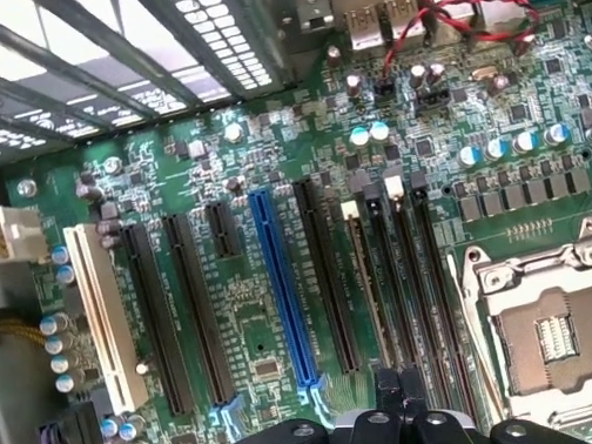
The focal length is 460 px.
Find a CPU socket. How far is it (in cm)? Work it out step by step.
Position in the image: (557, 334)
Endpoints: (539, 252), (585, 422)
Size in pixels = sqrt((585 - 539)**2 + (422 - 252)**2) = 176 px
True size ~ 8.3 cm
Depth = focal length * true size / size in pixels = 460 * 8.3 / 176 = 21.7 cm
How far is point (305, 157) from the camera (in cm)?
21.3
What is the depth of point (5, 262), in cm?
19.6
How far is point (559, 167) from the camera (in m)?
0.21
